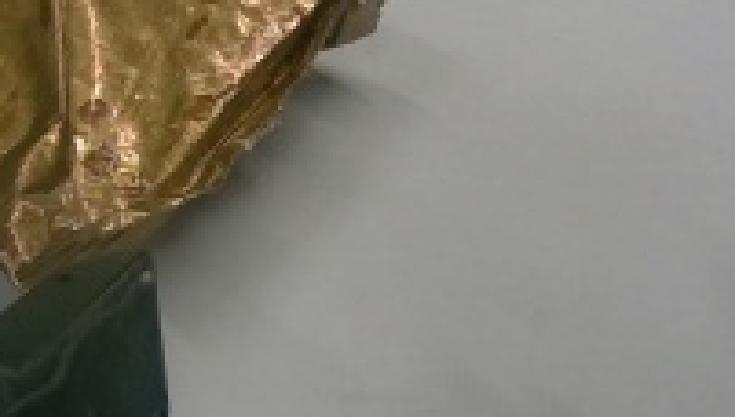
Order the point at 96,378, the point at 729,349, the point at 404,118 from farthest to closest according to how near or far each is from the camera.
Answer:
the point at 404,118
the point at 729,349
the point at 96,378

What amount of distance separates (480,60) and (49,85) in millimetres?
93

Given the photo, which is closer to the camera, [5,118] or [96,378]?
[96,378]

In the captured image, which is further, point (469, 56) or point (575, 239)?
point (469, 56)

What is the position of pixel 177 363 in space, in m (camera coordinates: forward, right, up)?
(0.148, -0.035, -0.029)

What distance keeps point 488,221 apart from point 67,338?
10.2cm

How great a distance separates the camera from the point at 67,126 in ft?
0.477

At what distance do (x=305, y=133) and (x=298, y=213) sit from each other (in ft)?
0.070

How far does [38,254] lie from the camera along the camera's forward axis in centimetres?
13.6

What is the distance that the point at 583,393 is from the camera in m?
0.139

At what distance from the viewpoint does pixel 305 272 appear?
0.516 ft

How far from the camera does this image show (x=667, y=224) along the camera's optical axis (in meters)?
0.157

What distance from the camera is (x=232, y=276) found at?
0.158 metres

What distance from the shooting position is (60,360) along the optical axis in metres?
0.071

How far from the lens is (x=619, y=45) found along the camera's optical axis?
0.186 m

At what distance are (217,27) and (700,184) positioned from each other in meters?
0.102

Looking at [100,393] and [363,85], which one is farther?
[363,85]

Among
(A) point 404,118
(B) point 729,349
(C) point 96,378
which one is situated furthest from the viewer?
(A) point 404,118

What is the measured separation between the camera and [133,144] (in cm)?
14.6

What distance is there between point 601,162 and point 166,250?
92 millimetres

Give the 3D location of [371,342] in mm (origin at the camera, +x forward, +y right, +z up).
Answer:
(148, 1, -25)

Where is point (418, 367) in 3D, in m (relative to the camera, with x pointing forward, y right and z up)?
(0.144, 0.010, -0.029)
